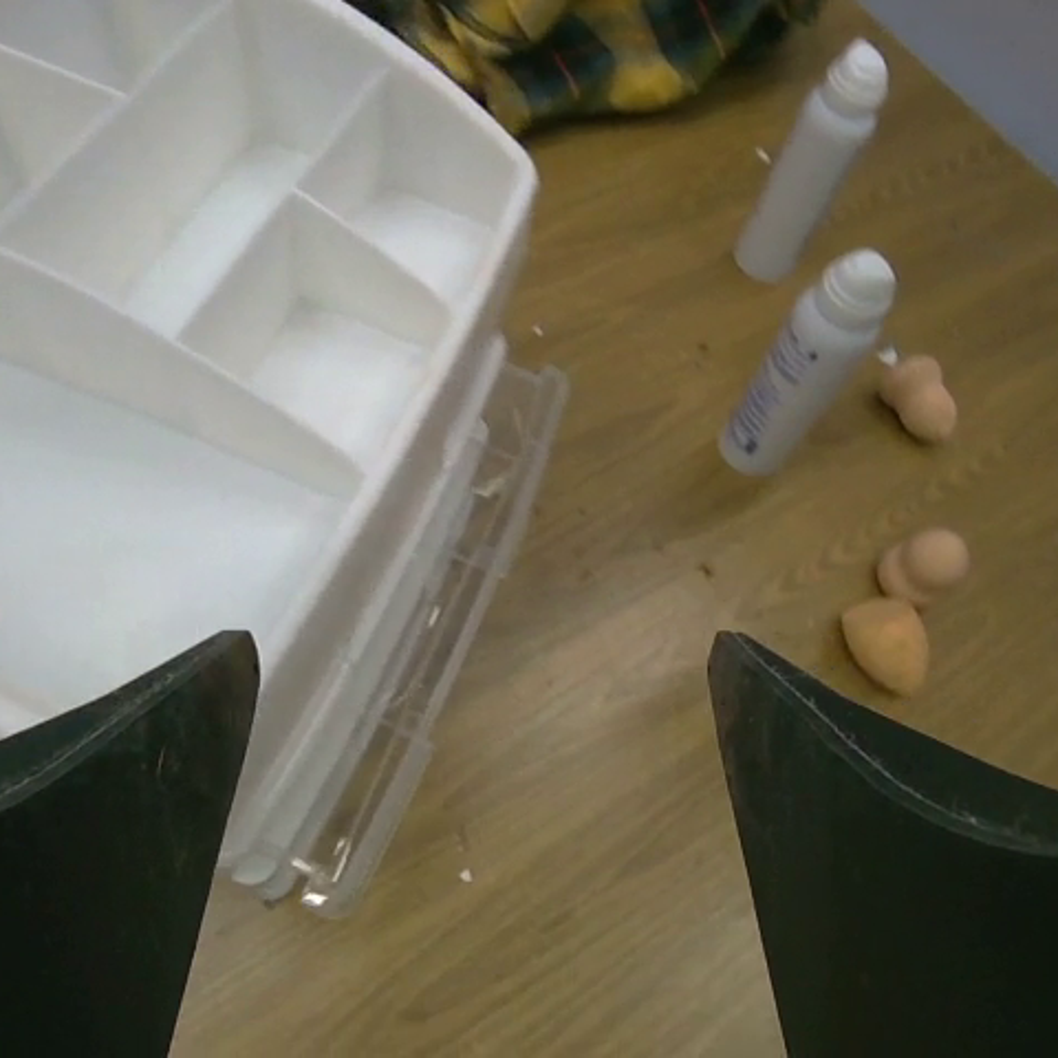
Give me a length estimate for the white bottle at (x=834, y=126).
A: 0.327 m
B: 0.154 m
B
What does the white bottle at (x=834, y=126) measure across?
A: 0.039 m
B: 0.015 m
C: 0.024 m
A
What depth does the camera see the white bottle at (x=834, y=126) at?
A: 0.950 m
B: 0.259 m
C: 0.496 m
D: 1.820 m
C
